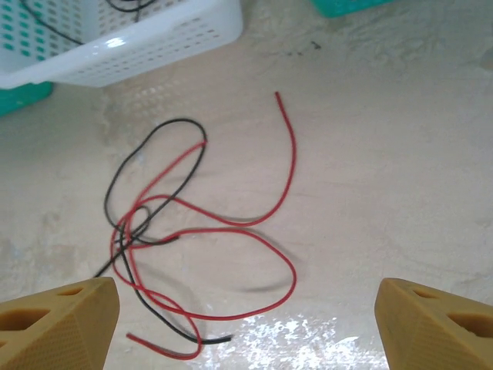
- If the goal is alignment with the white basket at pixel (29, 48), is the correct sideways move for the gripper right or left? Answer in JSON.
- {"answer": "left"}
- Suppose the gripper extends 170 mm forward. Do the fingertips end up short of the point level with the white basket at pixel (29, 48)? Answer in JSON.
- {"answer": true}
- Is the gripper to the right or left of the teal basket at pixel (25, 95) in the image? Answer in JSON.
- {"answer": "right"}
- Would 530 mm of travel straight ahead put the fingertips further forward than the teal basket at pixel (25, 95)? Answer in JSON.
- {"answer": true}
